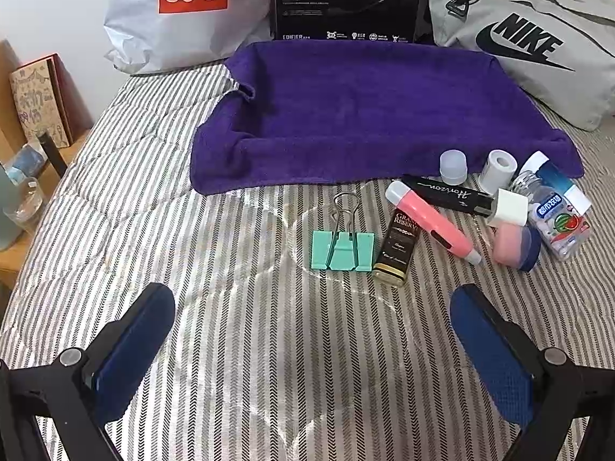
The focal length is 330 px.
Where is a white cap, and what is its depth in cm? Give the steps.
Location: (452, 167)
Endpoints: (453, 149), (453, 185)
Size in the image = 185 - 149 = 36 px
Actual size: about 2.9 cm
Distance from the camera = focal length * actual size / size in the image = 330 * 2.9 / 36 = 26.6 cm
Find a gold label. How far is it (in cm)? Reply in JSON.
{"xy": [396, 248], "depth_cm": 22.0}
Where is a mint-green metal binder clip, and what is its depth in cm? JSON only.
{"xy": [343, 246], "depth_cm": 21.9}
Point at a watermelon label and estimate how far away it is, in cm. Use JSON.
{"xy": [560, 222], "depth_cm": 20.4}
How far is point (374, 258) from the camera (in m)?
0.225
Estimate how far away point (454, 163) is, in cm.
24.9
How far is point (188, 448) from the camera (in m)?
0.134
